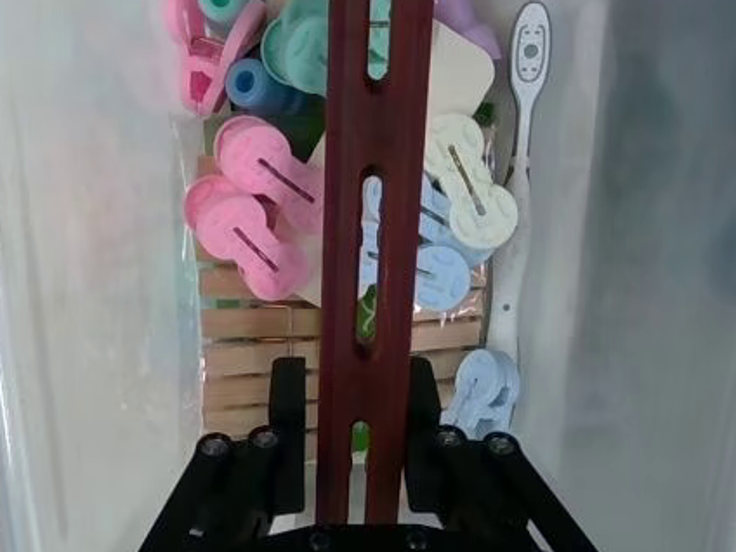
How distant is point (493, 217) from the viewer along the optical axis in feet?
0.887

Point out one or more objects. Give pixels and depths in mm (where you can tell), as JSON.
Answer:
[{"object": "basket", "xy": [13, 327]}, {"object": "handle", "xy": [365, 153], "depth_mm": 148}]

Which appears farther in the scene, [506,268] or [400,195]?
[506,268]

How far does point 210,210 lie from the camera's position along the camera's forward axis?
252 millimetres

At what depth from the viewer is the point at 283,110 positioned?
0.266 m

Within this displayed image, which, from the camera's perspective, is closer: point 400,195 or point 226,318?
point 400,195

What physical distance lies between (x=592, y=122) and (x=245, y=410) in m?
0.192

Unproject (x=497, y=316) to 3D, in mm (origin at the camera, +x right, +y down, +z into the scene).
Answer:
(58, 19, 314)

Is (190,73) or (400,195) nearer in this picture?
(400,195)

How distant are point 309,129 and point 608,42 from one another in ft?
0.420

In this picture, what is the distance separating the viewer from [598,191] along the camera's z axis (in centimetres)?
30.7

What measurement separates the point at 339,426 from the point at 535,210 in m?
0.184

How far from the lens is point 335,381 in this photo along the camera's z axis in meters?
0.155

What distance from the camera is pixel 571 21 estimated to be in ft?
0.956

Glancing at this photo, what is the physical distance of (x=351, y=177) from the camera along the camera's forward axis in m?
0.149

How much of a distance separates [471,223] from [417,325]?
0.059m

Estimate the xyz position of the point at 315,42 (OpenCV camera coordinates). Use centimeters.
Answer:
(-1.9, -8.1, 24.0)

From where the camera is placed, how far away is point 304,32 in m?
0.240
